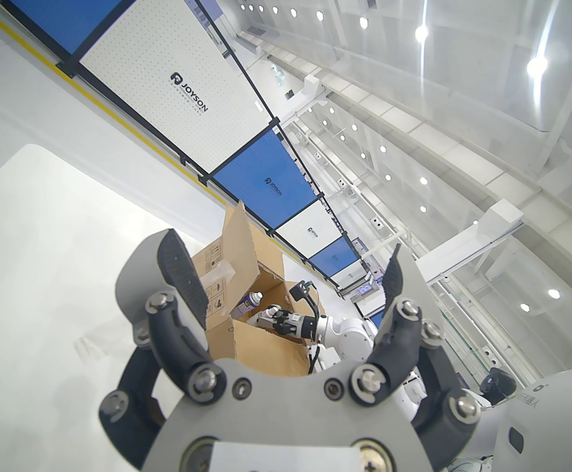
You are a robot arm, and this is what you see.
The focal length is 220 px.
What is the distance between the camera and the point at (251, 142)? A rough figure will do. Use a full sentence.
The range from the camera to the point at (251, 142) is 256 centimeters.
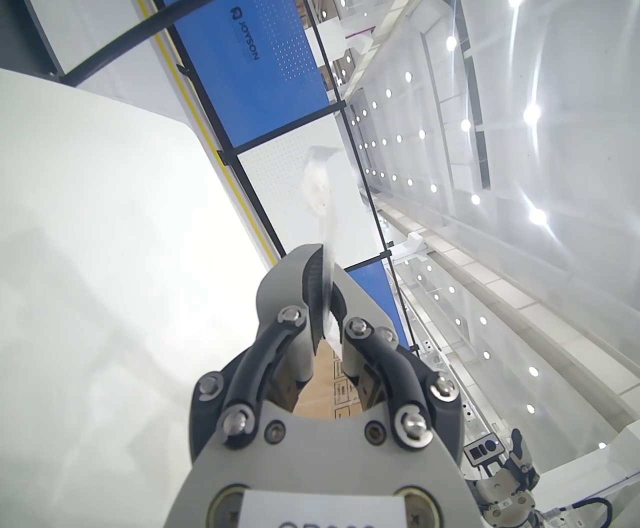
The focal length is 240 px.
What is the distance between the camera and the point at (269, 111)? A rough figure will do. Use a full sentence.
The range from the camera to the point at (269, 111) is 196 centimeters.
